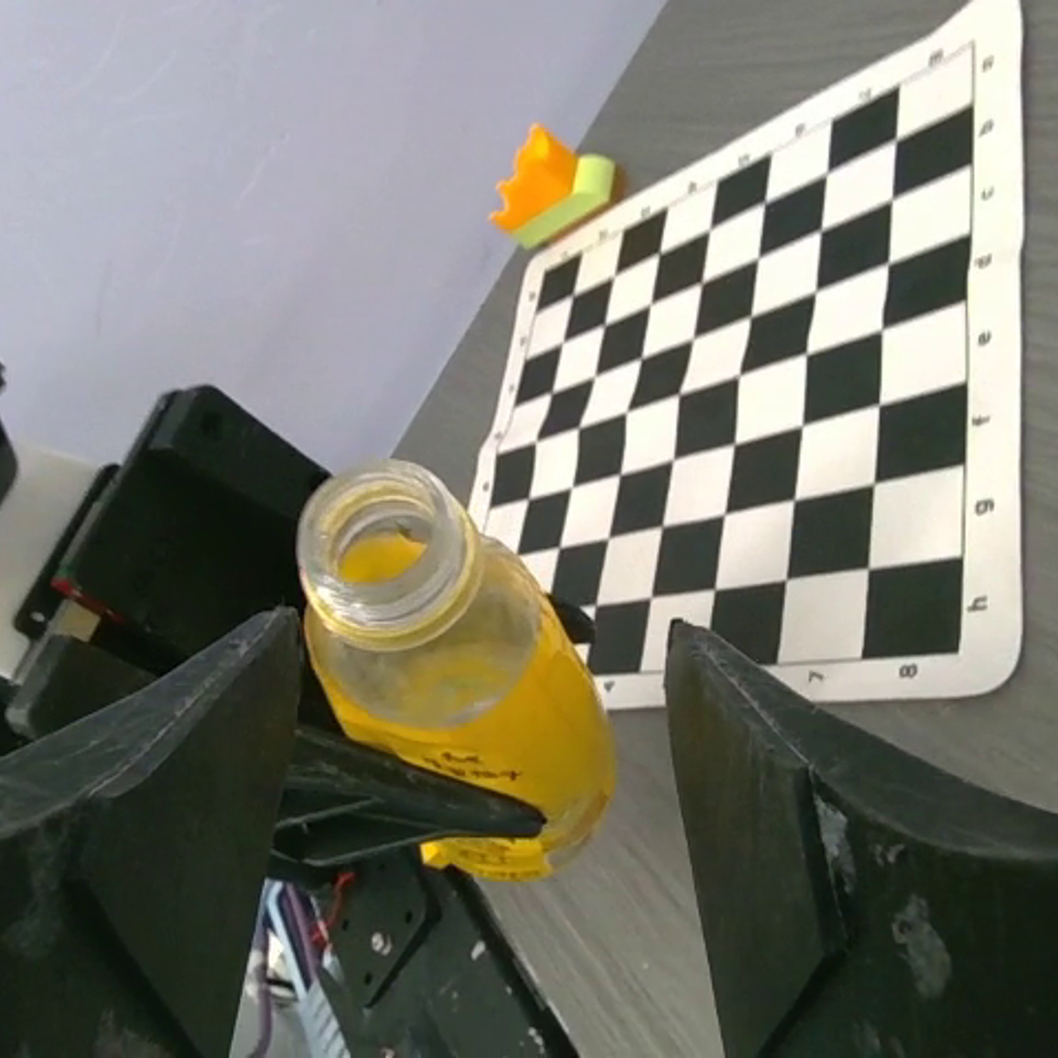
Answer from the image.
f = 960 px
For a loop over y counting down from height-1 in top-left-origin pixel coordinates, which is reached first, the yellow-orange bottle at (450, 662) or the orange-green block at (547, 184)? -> the yellow-orange bottle
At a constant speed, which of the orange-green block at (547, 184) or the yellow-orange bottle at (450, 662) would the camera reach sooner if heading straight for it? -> the yellow-orange bottle
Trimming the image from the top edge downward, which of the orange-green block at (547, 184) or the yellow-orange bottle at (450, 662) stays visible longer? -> the yellow-orange bottle
